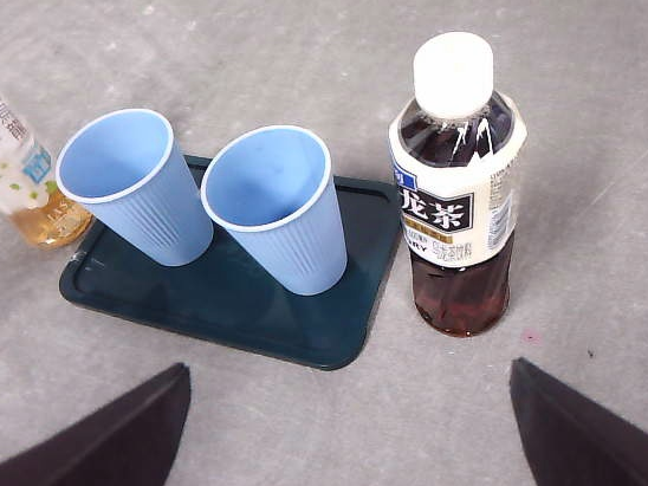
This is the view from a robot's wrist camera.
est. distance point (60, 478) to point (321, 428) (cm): 28.6
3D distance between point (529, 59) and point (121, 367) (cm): 43.3
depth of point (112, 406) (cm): 10.0
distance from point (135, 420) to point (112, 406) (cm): 0.6
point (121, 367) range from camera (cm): 41.0
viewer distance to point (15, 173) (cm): 41.4
